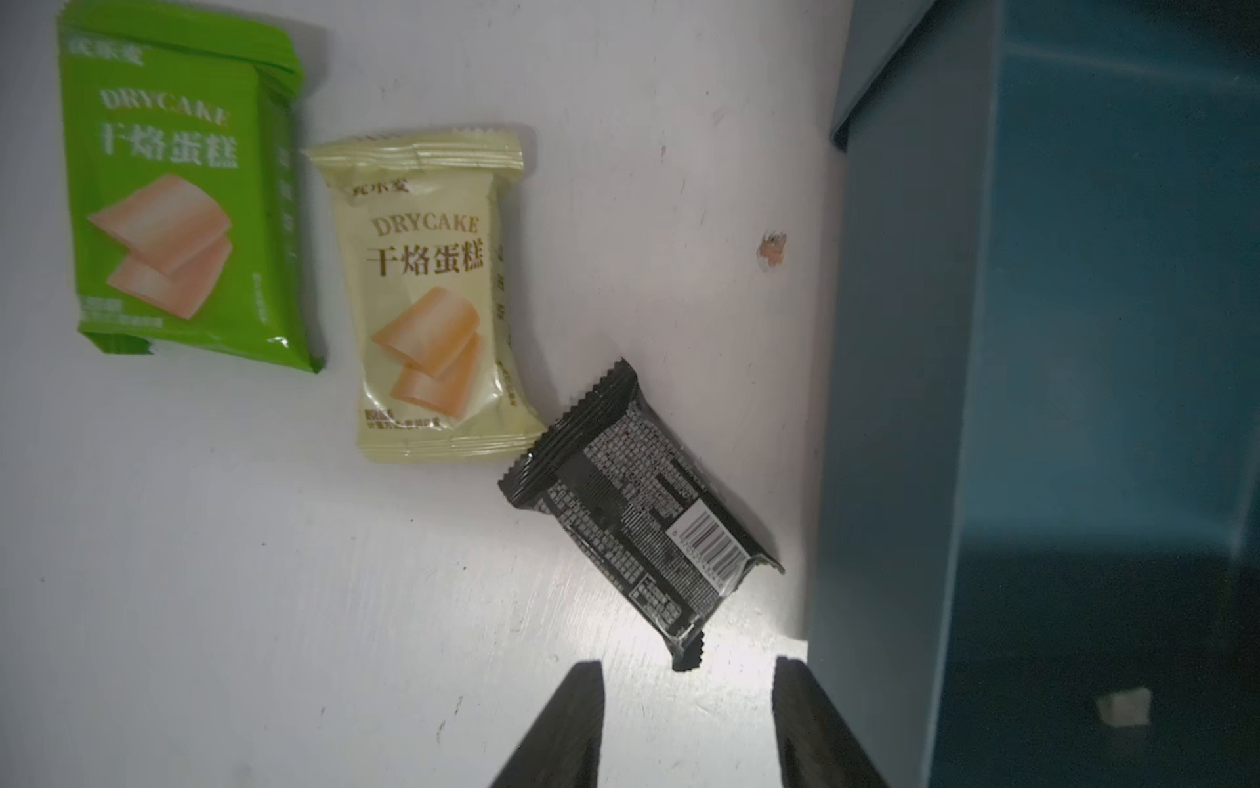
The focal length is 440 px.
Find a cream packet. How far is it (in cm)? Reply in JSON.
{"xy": [428, 299], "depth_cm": 12.8}
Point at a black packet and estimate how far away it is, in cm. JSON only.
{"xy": [642, 519], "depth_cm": 14.3}
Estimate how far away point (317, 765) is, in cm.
14.8
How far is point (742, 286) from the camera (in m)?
0.150
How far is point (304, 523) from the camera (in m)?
0.141
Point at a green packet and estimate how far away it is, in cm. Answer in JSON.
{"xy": [183, 203], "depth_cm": 11.5}
